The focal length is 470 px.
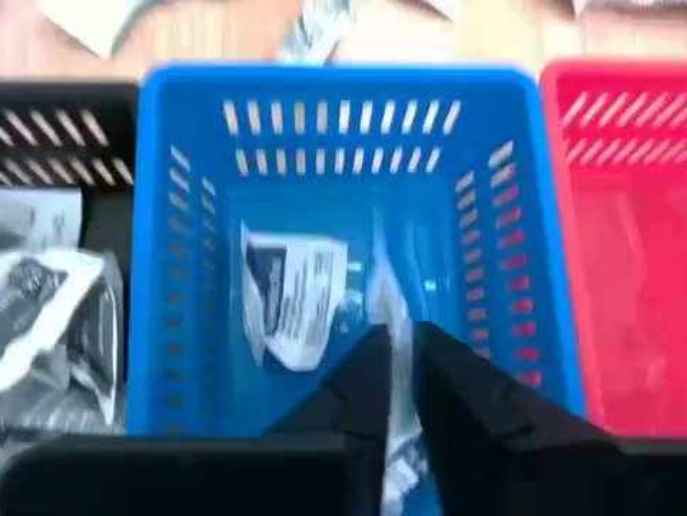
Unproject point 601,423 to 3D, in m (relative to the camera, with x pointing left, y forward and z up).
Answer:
(-0.065, 0.115, -0.042)

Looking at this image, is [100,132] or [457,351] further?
[100,132]

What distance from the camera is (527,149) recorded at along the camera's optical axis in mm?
134

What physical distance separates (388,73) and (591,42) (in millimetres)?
132

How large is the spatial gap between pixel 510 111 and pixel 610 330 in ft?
0.32

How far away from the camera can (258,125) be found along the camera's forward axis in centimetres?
14.5

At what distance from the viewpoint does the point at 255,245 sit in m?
0.17

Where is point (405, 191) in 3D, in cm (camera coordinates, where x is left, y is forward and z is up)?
(-2.4, 18.1, 2.6)

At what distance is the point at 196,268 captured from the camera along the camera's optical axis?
0.14m

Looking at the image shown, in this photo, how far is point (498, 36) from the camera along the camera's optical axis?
0.665ft

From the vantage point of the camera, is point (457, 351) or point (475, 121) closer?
point (457, 351)

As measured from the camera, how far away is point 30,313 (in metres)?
0.13

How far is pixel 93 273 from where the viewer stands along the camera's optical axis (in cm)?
14.1

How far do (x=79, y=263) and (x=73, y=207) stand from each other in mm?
34

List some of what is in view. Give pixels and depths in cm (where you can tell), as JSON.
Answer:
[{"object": "thin white sachet", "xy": [394, 417]}, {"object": "black bin", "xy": [109, 218], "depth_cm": 16.9}, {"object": "blue bin", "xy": [309, 198], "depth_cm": 17.8}]

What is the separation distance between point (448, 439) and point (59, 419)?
114 millimetres

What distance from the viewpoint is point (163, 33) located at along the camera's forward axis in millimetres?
190

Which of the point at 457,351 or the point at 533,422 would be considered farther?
the point at 457,351
